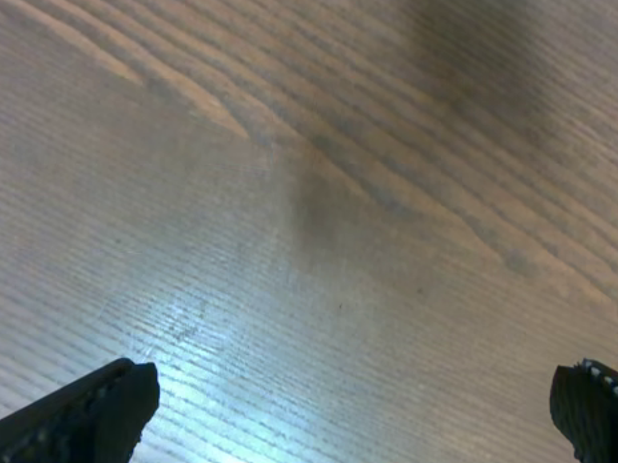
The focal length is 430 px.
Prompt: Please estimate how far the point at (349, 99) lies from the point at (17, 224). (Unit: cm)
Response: It's about 18.5 centimeters.

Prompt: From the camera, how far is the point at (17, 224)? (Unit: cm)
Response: Its depth is about 23.9 centimeters.

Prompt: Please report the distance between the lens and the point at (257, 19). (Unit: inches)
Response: Maybe 9.5 inches.

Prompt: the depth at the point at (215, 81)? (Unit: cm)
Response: Its depth is about 24.0 centimeters.

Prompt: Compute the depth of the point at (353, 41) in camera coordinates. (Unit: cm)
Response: The depth is 24.1 centimeters.

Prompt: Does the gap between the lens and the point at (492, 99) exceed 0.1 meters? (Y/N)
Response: Y

